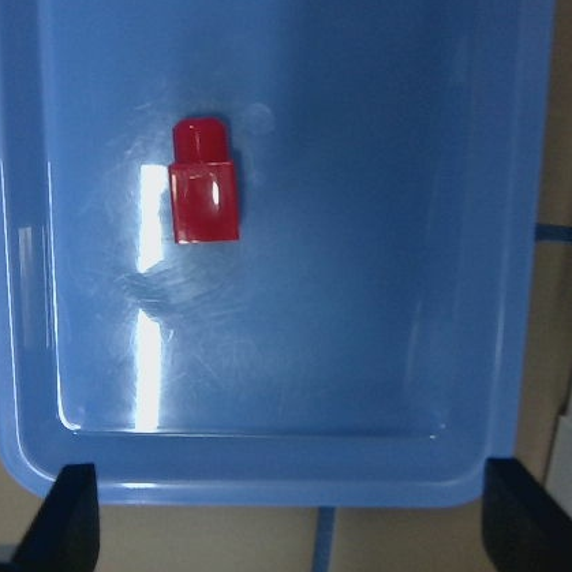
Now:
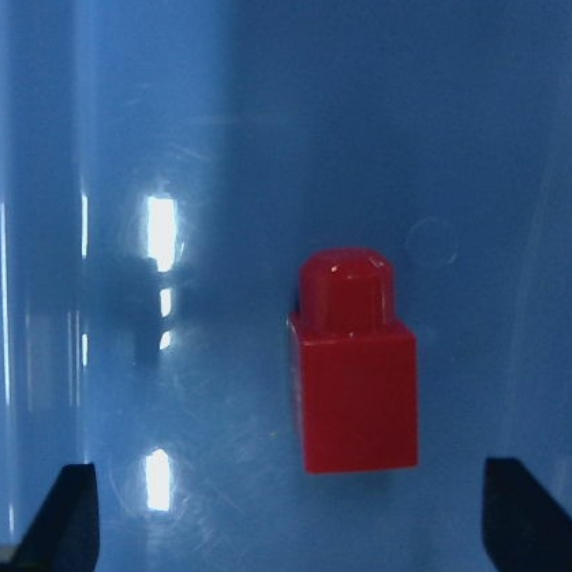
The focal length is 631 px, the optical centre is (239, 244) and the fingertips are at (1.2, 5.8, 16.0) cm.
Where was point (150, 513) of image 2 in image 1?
[90, 271]
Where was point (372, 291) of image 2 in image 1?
[211, 139]
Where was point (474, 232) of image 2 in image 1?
[282, 114]
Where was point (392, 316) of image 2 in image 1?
[225, 154]
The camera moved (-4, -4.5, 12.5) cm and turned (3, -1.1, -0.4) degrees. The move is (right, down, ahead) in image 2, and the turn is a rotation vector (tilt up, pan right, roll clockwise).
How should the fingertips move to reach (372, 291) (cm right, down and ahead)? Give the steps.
In image 1: (211, 139)
Lens distortion: small
Corrected for the turn = (211, 139) rotated by (-3, 1.1, 0.4) degrees = (224, 173)
Parallax in x = 224 − 372 = -148 px
Pixels from centre = 224 − 239 = -15 px
Depth = (focal length × move right − pixels from centre × move ahead) ÷ parallax = (631 × (-4) − (-15) × 12.5) ÷ (-148) = (-2524 − (-187.5)) ÷ (-148) = -2336.5 ÷ (-148) = 15.8 cm
Right of the camera = (x − centre x) × depth ÷ focal length = (372 − 239) × 15.8 ÷ 631 = 3.3 cm
Down from the camera = (y − centre y) × depth ÷ focal length = (291 − 244) × 15.8 ÷ 631 = 1.2 cm
Offset = (right, down, depth) − fingertips = (3.3, 1.2, 15.8) − (1.2, 5.8, 16.0) = (2.1, -4.6, -0.2) cm
Would closing now pinch that exact spot? no
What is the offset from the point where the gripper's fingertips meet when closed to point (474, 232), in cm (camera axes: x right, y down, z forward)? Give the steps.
In image 1: (282, 114)
Lens distortion: small
Corrected for the turn = (282, 114) rotated by (-3, 1.1, 0.4) degrees = (295, 148)
Parallax in x = 295 − 474 = -179 px
Pixels from centre = 295 − 239 = 56 px
Depth = (focal length × move right − pixels from centre × move ahead) ÷ parallax = (631 × (-4) − 56 × 12.5) ÷ (-179) = (-2524 − 700) ÷ (-179) = -3224 ÷ (-179) = 18.0 cm
Right of the camera = (x − centre x) × depth ÷ focal length = (474 − 239) × 18.0 ÷ 631 = 6.7 cm
Down from the camera = (y − centre y) × depth ÷ focal length = (232 − 244) × 18.0 ÷ 631 = -0.3 cm
Offset = (right, down, depth) − fingertips = (6.7, -0.3, 18.0) − (1.2, 5.8, 16.0) = (5.5, -6.1, 2.0) cm
Would closing now pinch that exact spot? no
